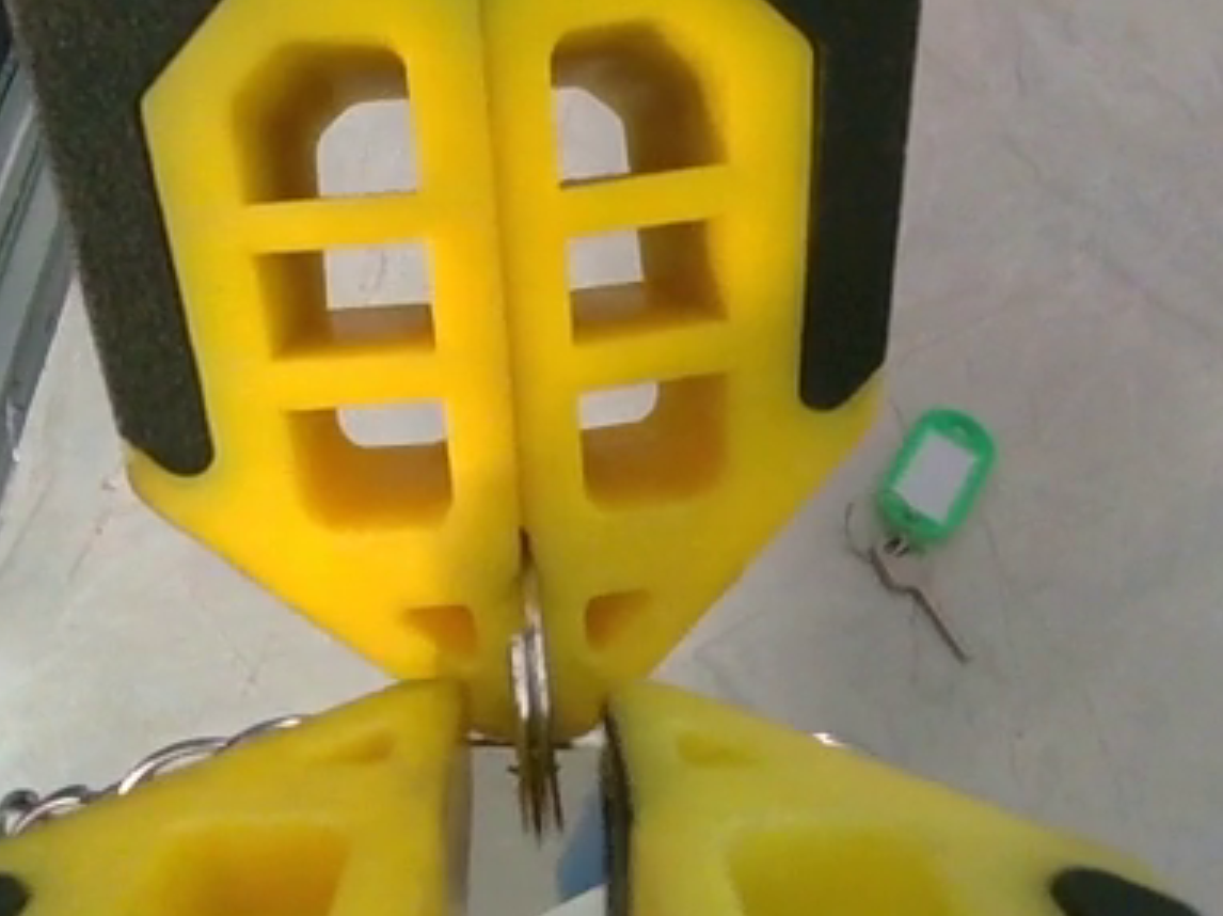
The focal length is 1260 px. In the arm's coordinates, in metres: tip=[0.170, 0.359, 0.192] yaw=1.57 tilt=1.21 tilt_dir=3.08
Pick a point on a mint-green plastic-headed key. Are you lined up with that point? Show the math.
Mint-green plastic-headed key: at (946, 459)
Where the gripper would land if lowered vertically: (543, 748)
Gap right in the picture ≈ 0.137 m
Gap up in the picture ≈ 0.155 m
Picture right, in the arm's axes = (cos(yaw), sin(yaw)) = (cos(1.57), sin(1.57)) = (0.001, 1.000)
Picture up, in the arm's axes = (-sin(yaw), cos(yaw)) = (-1.000, 0.001)
Move = gap right × picture right + gap up × picture up = 0.137 × (0.001, 1.000) + 0.155 × (-1.000, 0.001) = (-0.155, 0.137) m
Goal = tip + move = (0.170, 0.359) + (-0.155, 0.137) = (0.015, 0.496) m
Distance to move = √((-0.155)² + 0.137²) = 0.207 m
Lined up (within 0.02 m)? 0.207 ≥ 0.02, so no
